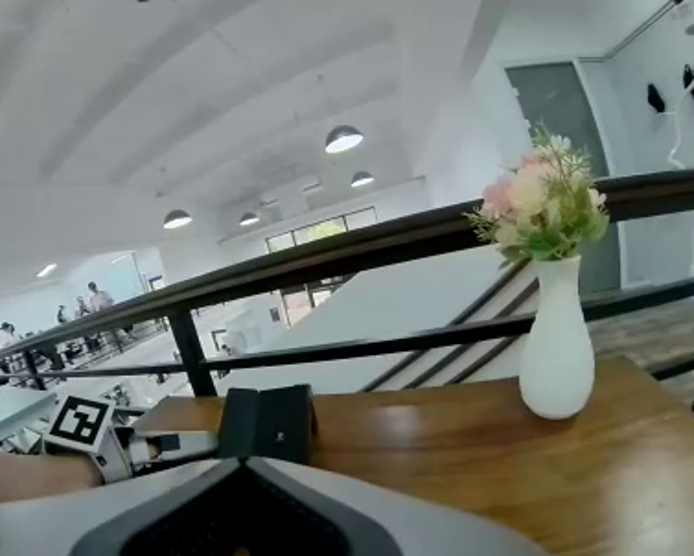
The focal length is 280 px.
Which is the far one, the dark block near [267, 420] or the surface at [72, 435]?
the dark block near [267, 420]

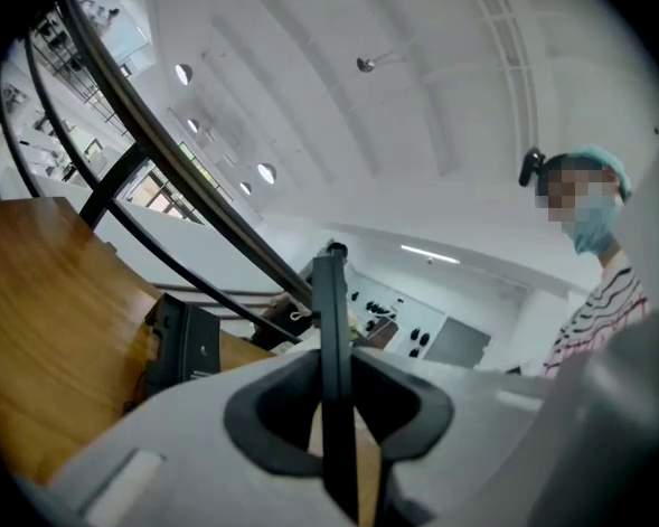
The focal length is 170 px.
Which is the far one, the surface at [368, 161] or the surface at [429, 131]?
the surface at [368, 161]

